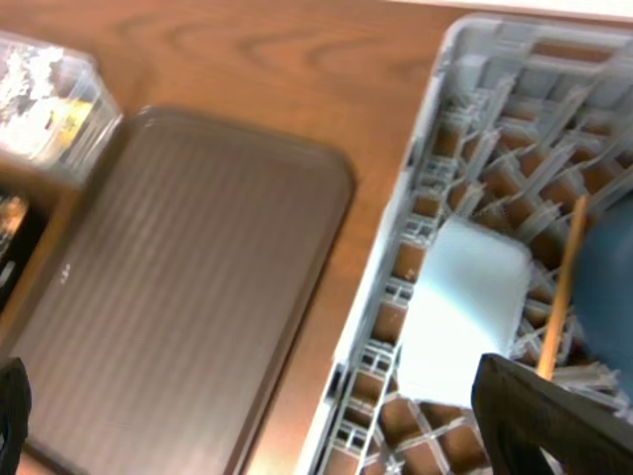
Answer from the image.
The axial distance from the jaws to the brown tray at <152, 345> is 0.280 m.
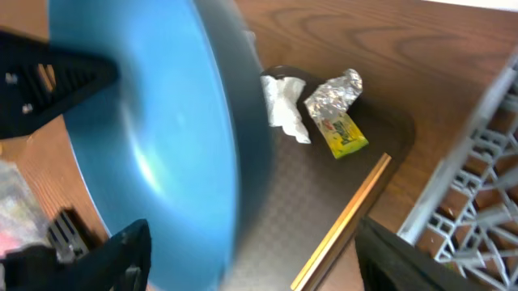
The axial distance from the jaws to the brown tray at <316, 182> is 0.282 m.
